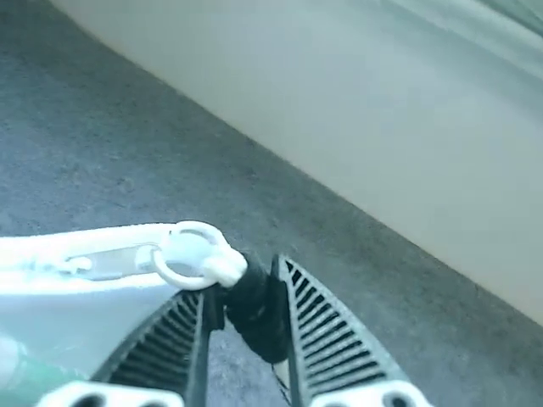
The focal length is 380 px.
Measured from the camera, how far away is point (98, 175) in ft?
1.27

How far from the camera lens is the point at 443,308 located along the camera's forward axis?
424 millimetres

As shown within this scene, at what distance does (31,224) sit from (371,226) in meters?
0.35

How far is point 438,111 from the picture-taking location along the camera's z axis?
0.45 metres

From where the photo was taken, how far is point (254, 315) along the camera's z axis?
0.12 metres

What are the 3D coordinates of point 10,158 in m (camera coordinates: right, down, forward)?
(-0.259, -0.043, 0.363)

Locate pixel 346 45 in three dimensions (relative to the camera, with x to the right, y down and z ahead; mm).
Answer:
(71, -180, 436)

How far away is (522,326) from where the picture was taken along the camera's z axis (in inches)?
17.67

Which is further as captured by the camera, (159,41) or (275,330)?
(159,41)

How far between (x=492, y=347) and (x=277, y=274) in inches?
15.23

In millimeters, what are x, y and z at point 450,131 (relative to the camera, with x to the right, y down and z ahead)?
(198, -85, 454)

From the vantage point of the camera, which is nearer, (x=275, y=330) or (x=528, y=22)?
(x=275, y=330)

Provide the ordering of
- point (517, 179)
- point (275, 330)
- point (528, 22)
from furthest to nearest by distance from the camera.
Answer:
1. point (517, 179)
2. point (528, 22)
3. point (275, 330)

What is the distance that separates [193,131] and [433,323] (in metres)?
0.36

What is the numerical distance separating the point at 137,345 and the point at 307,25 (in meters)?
0.42

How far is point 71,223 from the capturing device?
34.1 centimetres

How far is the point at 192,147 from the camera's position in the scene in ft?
1.51

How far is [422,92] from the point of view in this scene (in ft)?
1.44

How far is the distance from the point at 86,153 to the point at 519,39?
44.8cm

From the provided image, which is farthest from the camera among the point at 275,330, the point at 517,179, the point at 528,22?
the point at 517,179

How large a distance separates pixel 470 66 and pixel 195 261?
40.1cm

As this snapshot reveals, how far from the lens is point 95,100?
0.46 metres

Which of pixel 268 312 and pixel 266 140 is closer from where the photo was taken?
pixel 268 312
